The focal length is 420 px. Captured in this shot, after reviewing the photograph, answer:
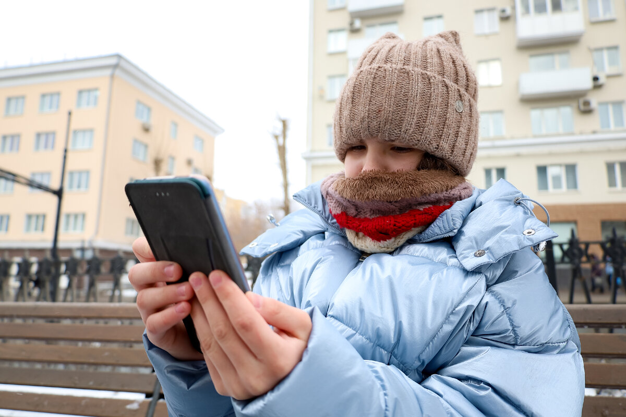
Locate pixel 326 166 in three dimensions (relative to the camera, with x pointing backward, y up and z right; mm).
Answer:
(-17578, 1761, 558)

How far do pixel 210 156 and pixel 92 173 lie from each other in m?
10.4

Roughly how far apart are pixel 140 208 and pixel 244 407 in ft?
1.34

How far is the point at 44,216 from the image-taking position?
2261 centimetres

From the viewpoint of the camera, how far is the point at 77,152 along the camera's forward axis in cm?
2266

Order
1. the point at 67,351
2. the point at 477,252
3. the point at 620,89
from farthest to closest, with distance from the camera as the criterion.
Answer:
the point at 620,89 > the point at 67,351 > the point at 477,252

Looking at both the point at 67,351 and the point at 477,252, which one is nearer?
the point at 477,252

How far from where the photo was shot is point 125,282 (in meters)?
15.7

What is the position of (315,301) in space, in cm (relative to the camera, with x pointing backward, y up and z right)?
(-127, -28, 1)

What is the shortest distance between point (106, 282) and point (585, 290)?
58.0 ft

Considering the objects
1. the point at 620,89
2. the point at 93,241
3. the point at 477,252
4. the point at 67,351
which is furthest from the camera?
the point at 93,241

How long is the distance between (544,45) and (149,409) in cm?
1903

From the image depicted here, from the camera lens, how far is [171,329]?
0.93m

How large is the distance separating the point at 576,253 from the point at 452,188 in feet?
10.1

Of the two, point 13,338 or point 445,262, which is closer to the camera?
point 445,262

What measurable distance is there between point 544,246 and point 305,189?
3.00 ft

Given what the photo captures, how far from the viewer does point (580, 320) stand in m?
1.96

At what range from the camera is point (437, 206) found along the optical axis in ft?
4.32

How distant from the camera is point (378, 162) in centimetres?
137

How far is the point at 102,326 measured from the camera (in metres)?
2.55

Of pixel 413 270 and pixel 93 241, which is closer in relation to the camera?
pixel 413 270

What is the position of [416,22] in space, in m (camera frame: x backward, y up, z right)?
(-17.89, 7.94, 4.40)

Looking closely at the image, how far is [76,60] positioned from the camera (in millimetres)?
22656
